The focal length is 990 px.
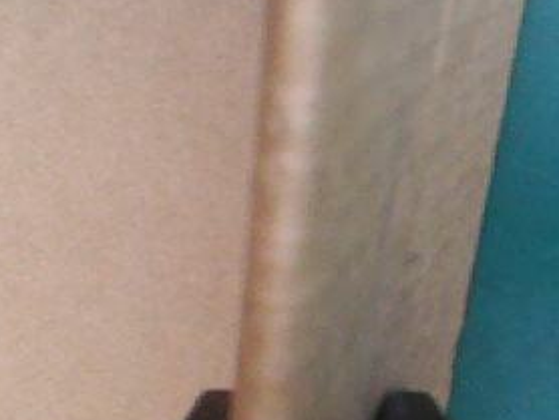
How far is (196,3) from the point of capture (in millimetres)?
165

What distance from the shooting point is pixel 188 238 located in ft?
0.575

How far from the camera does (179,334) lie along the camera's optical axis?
0.180 meters

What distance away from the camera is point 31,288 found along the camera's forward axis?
0.190 meters

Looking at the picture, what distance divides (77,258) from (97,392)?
0.087 ft

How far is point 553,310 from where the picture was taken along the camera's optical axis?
16.5 centimetres

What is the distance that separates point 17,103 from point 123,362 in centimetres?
5.1

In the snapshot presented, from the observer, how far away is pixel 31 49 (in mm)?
178

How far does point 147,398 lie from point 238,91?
0.199 feet

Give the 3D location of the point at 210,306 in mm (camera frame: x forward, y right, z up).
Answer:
(176, -12, -17)

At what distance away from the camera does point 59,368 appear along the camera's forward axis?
0.192 m

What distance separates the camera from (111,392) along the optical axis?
18.9cm

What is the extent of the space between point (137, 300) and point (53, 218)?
22 mm

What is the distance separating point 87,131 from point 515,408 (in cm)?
9.0

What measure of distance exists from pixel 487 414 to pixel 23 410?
0.091 metres

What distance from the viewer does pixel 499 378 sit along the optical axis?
0.171 m

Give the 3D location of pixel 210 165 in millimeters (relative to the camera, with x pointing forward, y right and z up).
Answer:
(171, -12, 8)

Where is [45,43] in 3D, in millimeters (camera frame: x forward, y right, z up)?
(177, -41, 30)
